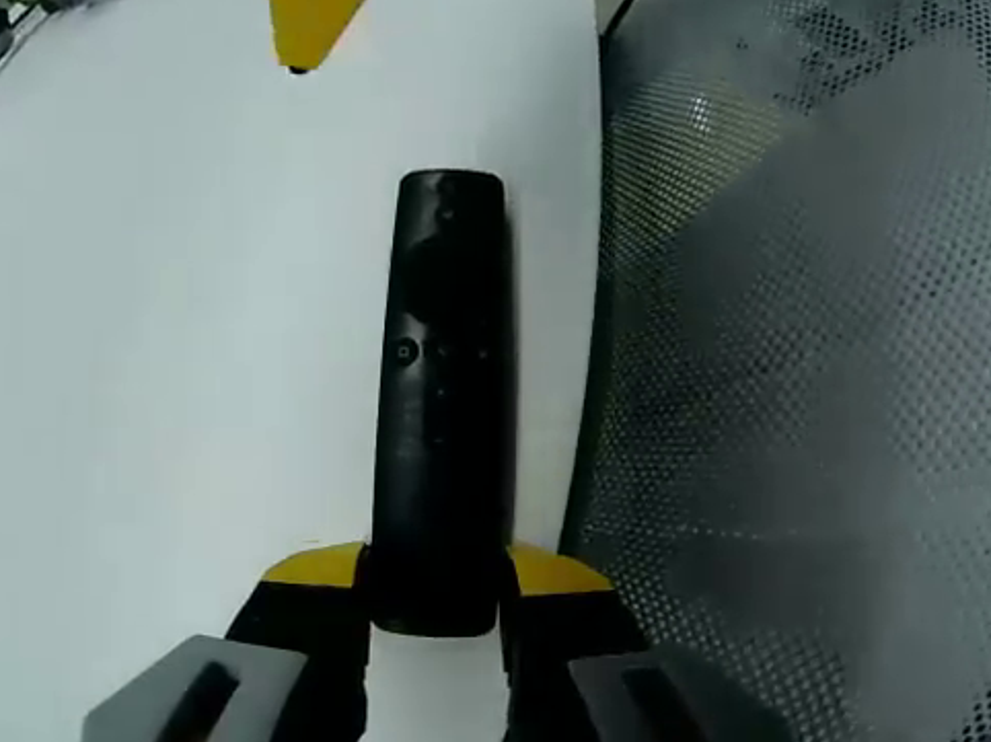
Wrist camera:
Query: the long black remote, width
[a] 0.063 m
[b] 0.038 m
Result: b
